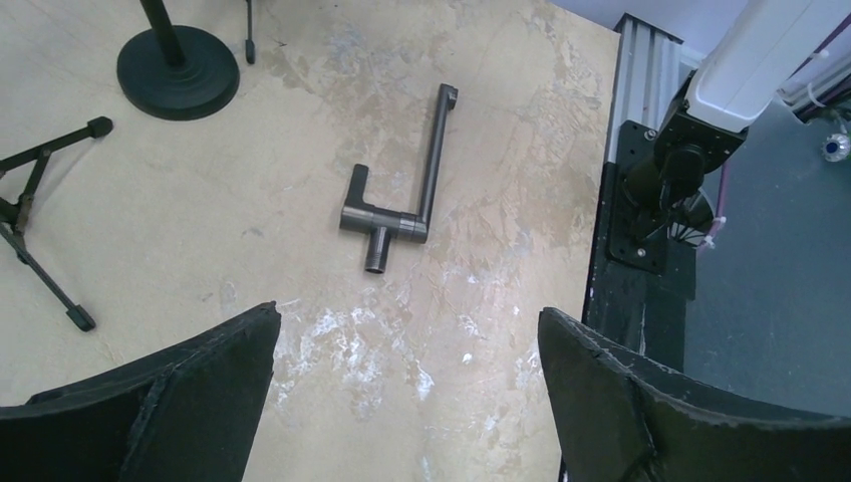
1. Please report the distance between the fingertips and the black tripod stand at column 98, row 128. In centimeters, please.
Around 39.8 centimeters, I'd say.
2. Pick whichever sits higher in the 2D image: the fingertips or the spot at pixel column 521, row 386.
In the 2D image, the fingertips appear higher than the spot at pixel column 521, row 386.
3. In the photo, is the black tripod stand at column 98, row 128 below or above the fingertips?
In the photo, the black tripod stand at column 98, row 128 is above the fingertips.
